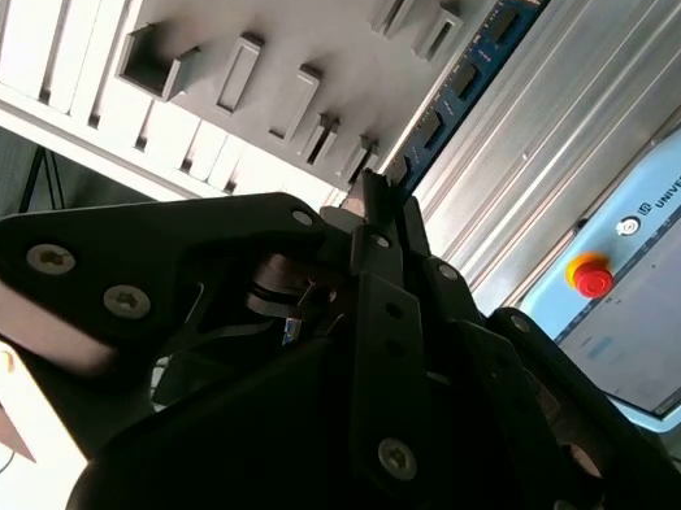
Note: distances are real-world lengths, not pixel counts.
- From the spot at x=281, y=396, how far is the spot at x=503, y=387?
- About 4.0 cm
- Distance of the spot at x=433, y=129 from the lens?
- About 15.1 cm
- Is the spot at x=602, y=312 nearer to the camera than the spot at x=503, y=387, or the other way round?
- The spot at x=503, y=387
